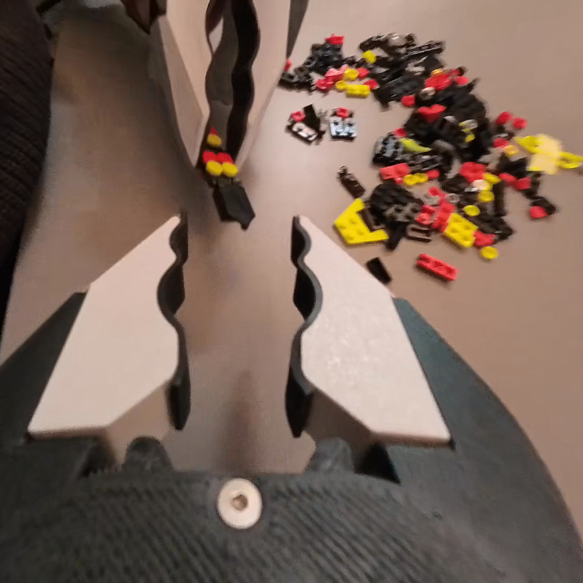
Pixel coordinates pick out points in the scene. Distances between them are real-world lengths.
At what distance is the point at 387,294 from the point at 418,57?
11.01 inches

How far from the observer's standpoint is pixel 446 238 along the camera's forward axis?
244 mm

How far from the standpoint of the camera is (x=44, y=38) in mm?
178

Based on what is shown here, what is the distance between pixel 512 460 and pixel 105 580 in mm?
62

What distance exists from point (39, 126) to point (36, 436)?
179 mm

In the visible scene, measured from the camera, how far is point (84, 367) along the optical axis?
0.231 ft

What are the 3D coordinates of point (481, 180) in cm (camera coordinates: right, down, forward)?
(12.4, -7.7, 25.7)

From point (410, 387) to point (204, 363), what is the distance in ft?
0.43

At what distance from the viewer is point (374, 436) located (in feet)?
0.22

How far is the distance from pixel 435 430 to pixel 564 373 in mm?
203

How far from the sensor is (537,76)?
12.27 inches

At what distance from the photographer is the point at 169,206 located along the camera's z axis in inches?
8.24

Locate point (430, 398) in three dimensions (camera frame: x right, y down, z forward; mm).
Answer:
(25, 19, 75)

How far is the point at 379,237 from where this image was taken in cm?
22.9

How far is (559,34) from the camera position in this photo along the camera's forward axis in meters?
0.34

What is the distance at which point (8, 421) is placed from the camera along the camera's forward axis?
0.198 feet

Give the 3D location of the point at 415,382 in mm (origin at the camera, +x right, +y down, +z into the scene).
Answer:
(23, 17, 77)
